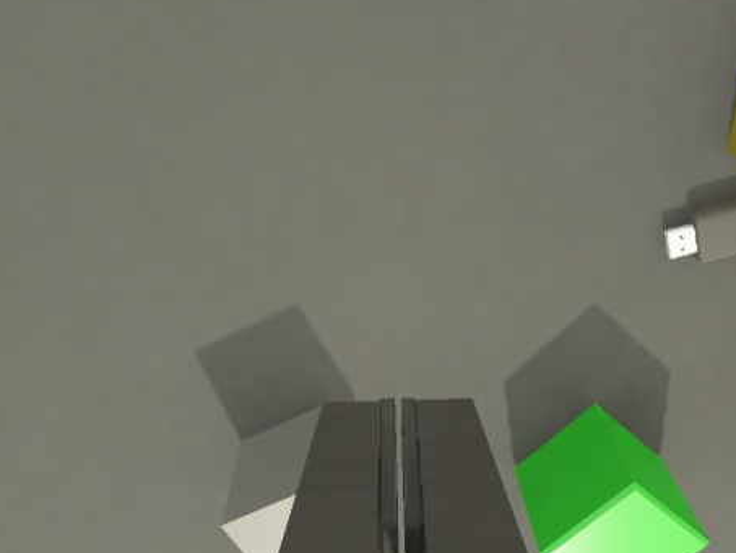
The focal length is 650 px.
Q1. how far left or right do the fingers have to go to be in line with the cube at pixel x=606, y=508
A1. Right: 5.4 centimeters

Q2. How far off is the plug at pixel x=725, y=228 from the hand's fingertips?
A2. 12.0 centimeters

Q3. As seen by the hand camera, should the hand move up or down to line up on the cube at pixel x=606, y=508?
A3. Down

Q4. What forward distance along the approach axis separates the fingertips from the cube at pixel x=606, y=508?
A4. 6.1 centimeters

